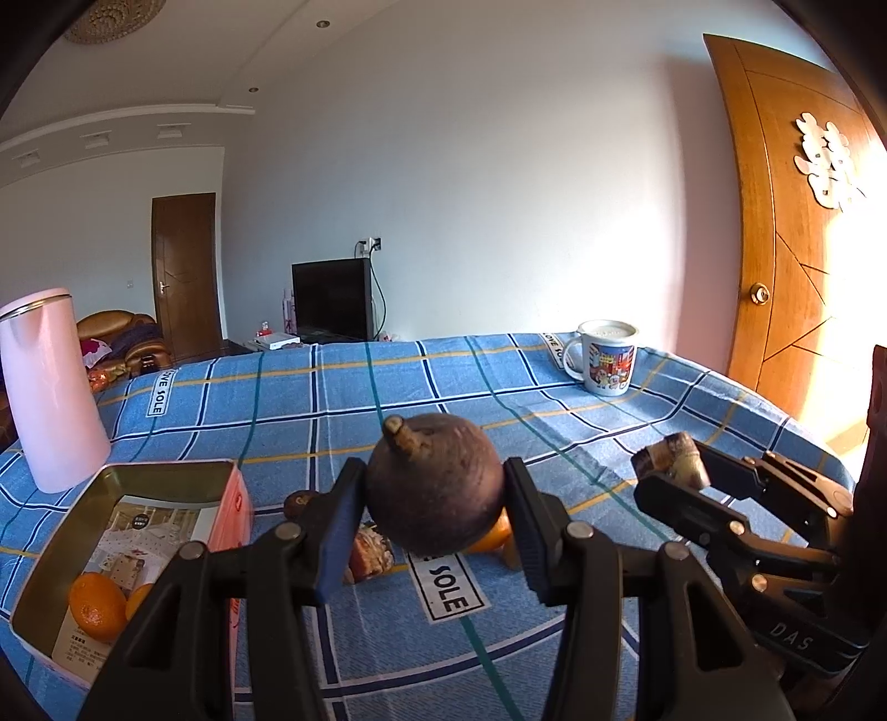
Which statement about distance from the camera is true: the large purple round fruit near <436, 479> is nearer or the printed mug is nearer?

the large purple round fruit is nearer

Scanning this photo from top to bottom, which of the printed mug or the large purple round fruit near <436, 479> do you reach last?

the large purple round fruit

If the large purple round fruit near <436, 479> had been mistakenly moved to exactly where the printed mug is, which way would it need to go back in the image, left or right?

left

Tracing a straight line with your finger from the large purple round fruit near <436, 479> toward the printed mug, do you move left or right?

right

